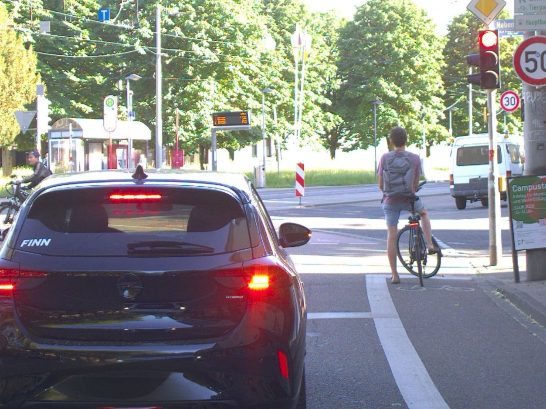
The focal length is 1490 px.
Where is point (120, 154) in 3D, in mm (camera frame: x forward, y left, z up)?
(63221, 6500, 2111)

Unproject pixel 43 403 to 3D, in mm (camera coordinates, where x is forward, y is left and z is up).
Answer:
(6949, 1070, -923)

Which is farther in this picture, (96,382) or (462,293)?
(462,293)

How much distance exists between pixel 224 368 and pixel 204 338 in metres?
0.17

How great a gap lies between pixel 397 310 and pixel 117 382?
8186 millimetres

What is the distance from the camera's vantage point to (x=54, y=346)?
6.93m

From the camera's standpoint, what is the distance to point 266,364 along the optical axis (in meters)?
7.05

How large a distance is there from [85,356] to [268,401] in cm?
88

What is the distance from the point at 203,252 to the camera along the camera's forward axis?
7.04 meters

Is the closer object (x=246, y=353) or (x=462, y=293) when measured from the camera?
(x=246, y=353)

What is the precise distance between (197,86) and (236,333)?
228ft

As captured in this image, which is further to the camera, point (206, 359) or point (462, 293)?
point (462, 293)

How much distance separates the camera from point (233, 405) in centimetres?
694

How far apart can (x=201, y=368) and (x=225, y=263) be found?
0.51 m

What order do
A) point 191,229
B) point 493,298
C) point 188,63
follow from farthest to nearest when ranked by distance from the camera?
point 188,63 → point 493,298 → point 191,229

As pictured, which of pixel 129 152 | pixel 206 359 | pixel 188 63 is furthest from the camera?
pixel 188 63

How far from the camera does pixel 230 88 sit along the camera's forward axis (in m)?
77.3

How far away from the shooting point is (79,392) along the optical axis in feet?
22.0

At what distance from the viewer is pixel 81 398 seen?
22.1ft

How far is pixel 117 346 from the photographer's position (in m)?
6.87

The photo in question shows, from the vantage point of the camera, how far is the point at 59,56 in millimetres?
75497

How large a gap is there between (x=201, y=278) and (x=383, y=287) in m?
10.7

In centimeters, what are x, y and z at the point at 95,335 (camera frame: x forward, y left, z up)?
(693, 82, -60)
